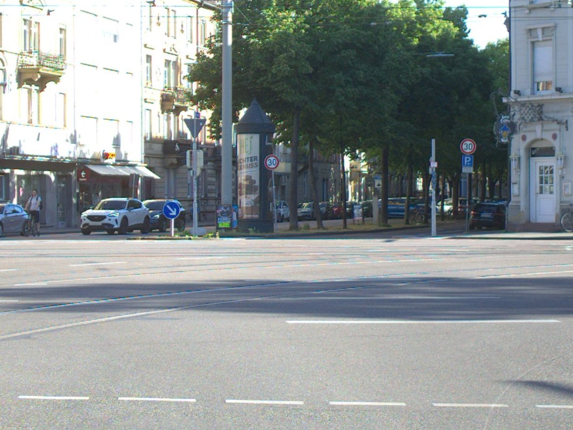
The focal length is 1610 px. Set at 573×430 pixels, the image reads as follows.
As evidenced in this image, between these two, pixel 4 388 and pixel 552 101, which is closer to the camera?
pixel 4 388

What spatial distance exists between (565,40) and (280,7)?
44.9 feet

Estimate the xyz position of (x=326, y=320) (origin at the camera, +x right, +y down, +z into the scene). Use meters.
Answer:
(0.43, 1.12, 17.25)

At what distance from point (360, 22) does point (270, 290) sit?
49.1 meters

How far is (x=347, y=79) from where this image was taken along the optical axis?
6896 cm

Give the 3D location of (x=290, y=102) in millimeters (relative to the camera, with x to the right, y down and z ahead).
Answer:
(172, -4854, 70402)

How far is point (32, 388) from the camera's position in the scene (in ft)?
37.2

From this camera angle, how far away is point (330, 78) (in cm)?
7168

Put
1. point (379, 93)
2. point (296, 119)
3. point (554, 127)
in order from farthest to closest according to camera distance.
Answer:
point (296, 119), point (379, 93), point (554, 127)

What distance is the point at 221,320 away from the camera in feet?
56.1

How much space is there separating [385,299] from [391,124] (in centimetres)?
5534

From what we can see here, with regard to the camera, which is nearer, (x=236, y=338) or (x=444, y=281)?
(x=236, y=338)

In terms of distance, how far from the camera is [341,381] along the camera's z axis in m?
12.1

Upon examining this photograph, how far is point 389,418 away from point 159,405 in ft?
5.13

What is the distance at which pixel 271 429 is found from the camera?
9798 millimetres

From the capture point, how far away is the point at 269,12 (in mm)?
68590

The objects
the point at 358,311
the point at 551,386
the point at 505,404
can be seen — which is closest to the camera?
the point at 505,404

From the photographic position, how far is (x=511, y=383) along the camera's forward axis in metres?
12.3

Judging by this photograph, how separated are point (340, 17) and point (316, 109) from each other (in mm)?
4118

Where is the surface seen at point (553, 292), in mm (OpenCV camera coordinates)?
(3563, 1029, 21674)

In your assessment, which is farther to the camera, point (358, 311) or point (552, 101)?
point (552, 101)

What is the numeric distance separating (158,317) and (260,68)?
52068 millimetres

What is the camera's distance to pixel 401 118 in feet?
246
